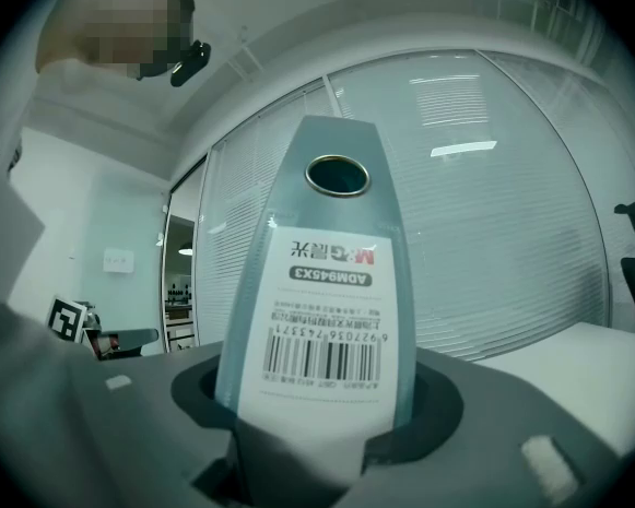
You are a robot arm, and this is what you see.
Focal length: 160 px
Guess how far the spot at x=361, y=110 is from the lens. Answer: 61 cm
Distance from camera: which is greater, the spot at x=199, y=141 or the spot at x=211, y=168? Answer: the spot at x=199, y=141
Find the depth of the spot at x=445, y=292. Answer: 42 cm
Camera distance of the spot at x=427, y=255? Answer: 45 cm
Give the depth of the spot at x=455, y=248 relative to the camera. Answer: 42 cm
